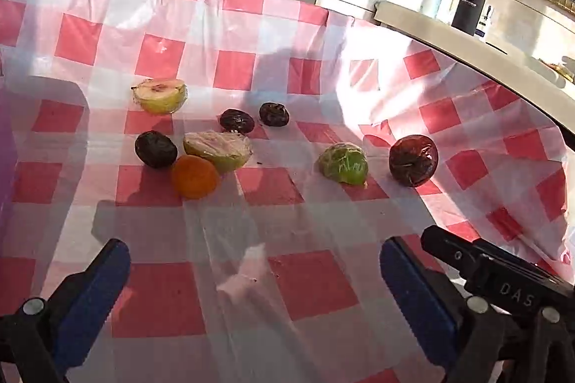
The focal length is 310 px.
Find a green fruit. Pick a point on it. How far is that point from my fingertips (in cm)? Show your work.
Where the fingertips would meet: at (255, 236), depth ~ 13.1 cm
Green fruit: at (344, 164), depth ~ 31.9 cm
Ahead = object depth - fingertip depth = 31.9 - 13.1 = 18.8 cm
Right of the fingertips ~ 9.5 cm
Down from the fingertips ~ -2.7 cm
Total distance = sqrt(ahead**2 + right**2 + down**2) = sqrt(18.8**2 + 9.5**2 + (-2.7)**2) = 21.2 cm
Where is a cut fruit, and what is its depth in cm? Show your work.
Pixel: (162, 94)
Opposite edges: (133, 96), (187, 96)
Size in the image = 187 - 133 = 54 px
Physical size ~ 6.4 cm
Distance = focal length * physical size / size in the image = 310 * 6.4 / 54 = 36.7 cm
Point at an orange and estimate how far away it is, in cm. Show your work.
Pixel: (195, 177)
Opposite edges: (183, 155), (204, 196)
Size in the image = sqrt((204 - 183)**2 + (196 - 155)**2) = 46 px
Physical size ~ 3.7 cm
Distance = focal length * physical size / size in the image = 310 * 3.7 / 46 = 24.9 cm
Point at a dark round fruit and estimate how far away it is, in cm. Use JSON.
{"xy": [156, 150], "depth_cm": 26.8}
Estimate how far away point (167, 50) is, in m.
0.365
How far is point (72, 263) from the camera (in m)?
0.173
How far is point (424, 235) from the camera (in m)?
0.180
